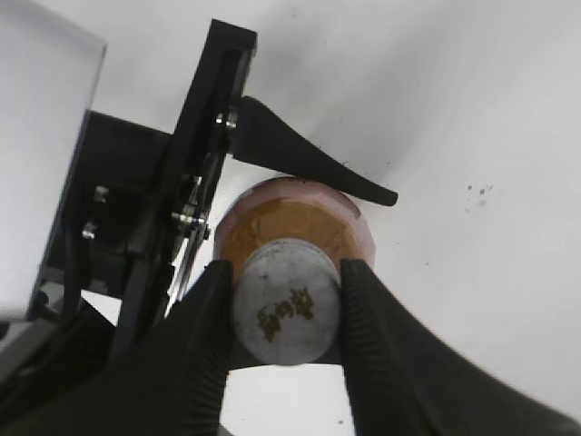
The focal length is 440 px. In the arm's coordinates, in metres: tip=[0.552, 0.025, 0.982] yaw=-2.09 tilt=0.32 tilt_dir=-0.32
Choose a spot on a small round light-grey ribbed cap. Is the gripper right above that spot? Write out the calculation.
Small round light-grey ribbed cap: pixel (286, 312)
Spot straight below the gripper: (288, 295)
Error right in the image: about 0.000 m
Error up in the image: about 0.000 m
Image right, in the arm's axes = (cos(yaw), sin(yaw)) = (cos(-2.09), sin(-2.09)) = (-0.496, -0.868)
Image up, in the arm's axes = (-sin(yaw), cos(yaw)) = (0.868, -0.496)
Move = error right * image right + error up * image up = 0.000 * (-0.496, -0.868) + 0.000 * (0.868, -0.496) = (0.000, 0.000) m
Goal = tip + move = (0.552, 0.025) + (0.000, 0.000) = (0.552, 0.025) m
Distance to move = sqrt(0.000^2 + 0.000^2) = 0.000 m
Lined up (within 0.02 m)? 0.000 < 0.02, so yes
